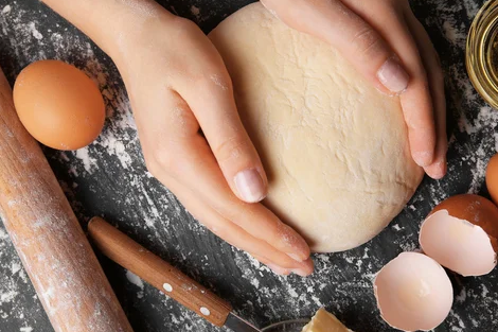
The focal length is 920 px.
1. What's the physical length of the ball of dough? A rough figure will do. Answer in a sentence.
Physically, the ball of dough is about 13 centimeters in length.
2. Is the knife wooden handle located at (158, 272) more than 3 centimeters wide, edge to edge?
No
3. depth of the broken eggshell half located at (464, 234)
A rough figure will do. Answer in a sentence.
The depth of the broken eggshell half located at (464, 234) is 48 centimeters.
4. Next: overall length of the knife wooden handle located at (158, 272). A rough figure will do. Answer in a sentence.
The object referred to as the knife wooden handle located at (158, 272) is roughly 9 centimeters long.
